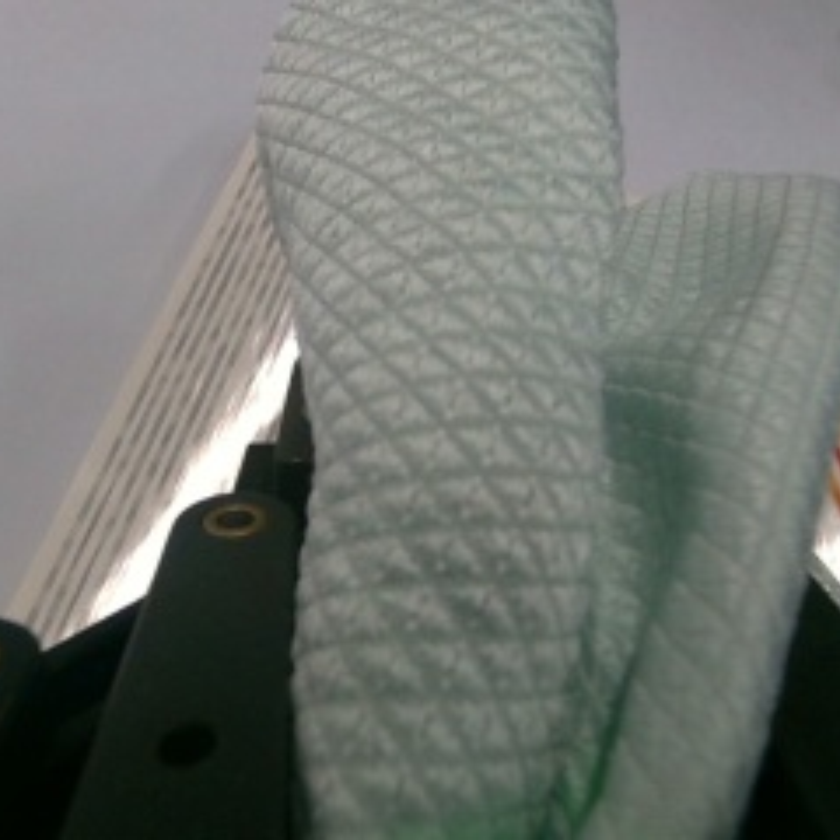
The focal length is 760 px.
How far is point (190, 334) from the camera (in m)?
0.12
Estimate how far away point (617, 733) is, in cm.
6.1
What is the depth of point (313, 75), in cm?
7.4
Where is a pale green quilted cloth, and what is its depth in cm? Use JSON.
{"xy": [579, 358], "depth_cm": 6.5}
